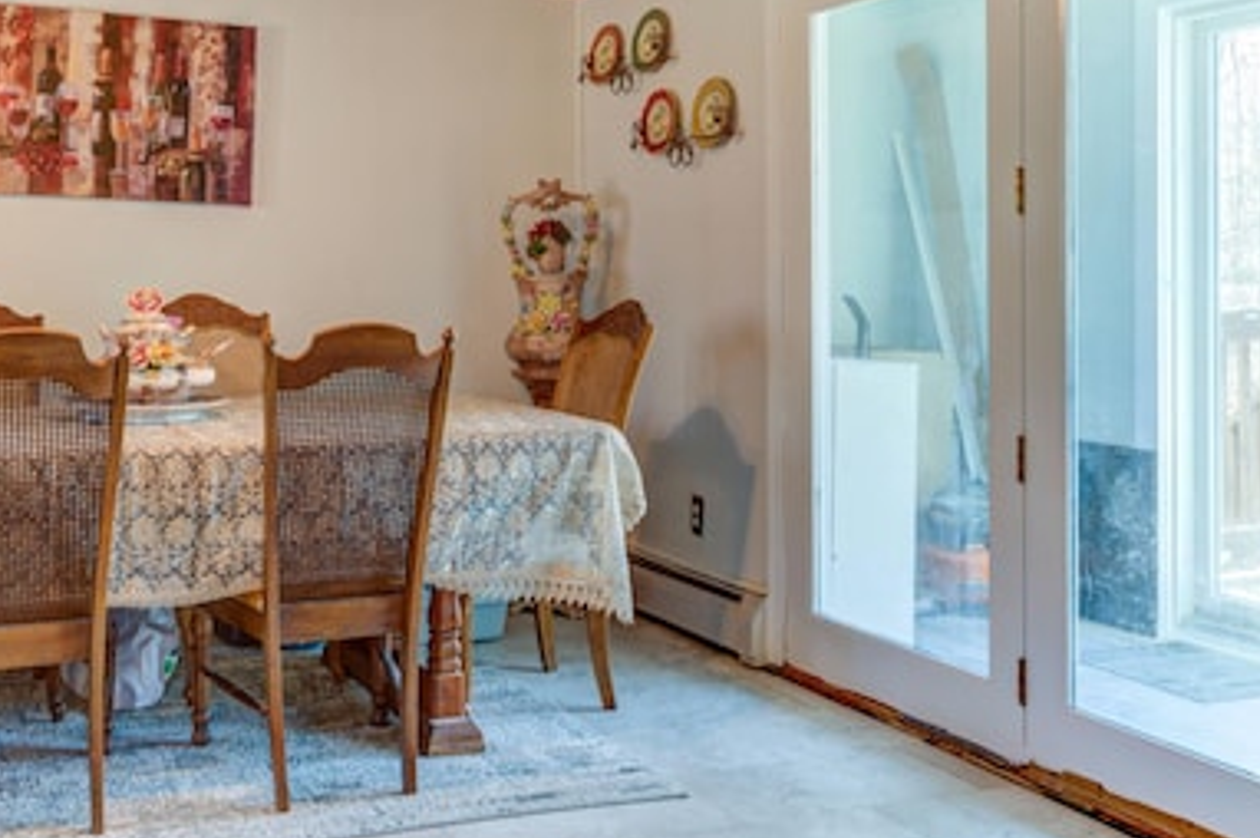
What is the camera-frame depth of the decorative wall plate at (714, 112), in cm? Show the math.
Edge pixels: (715, 75), (713, 148)
True size parallel to the image plane ~ 22.8 cm
Size in pixels = sqrt((715 - 713)**2 + (148 - 75)**2) = 73 px
Focal length ~ 1380 px
Distance from the camera = focal length * true size / size in pixels = 1380 * 22.8 / 73 = 431.0 cm
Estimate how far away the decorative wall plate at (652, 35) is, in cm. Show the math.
Edge pixels: (655, 7), (651, 72)
True size parallel to the image plane ~ 22.5 cm
Size in pixels = sqrt((655 - 651)**2 + (72 - 7)**2) = 65 px
Distance from the camera = focal length * true size / size in pixels = 1380 * 22.5 / 65 = 477.7 cm
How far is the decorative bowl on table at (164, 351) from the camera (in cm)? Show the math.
Edge pixels: (148, 287), (148, 402)
True size parallel to the image plane ~ 28.0 cm
Size in pixels = 402 - 287 = 115 px
Distance from the camera = focal length * true size / size in pixels = 1380 * 28.0 / 115 = 336.0 cm
